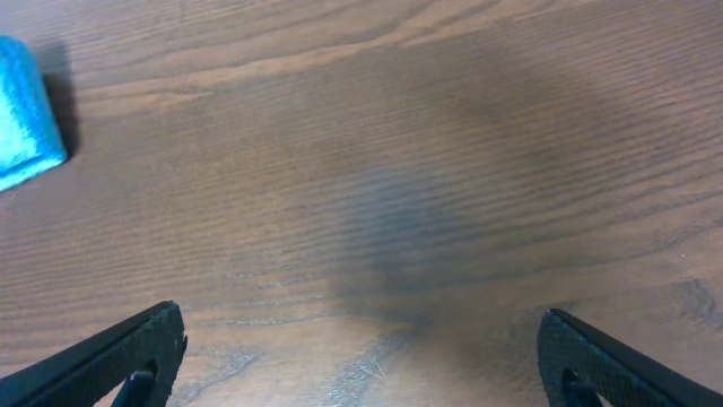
**Tell which is farther away: the spot at 531,120 or the spot at 134,60.**
the spot at 134,60

**Is the spot at 254,325 in excess of 12 inches from the lens?**
no

**What's the distance from my viewpoint to the spot at 584,170 in inches?**
8 inches

